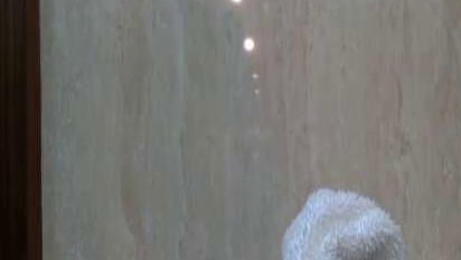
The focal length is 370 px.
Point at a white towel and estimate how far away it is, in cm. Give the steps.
Position in the image: (342, 237)
Edge pixels: (283, 254), (405, 254)
Span in pixels = 405 − 283 = 122 px
Physical span ≈ 6.1 cm
Distance = focal length × physical span / span in pixels = 370 × 6.1 / 122 = 18.5 cm
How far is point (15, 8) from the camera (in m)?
0.336
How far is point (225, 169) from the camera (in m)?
0.336
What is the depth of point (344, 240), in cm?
17.1
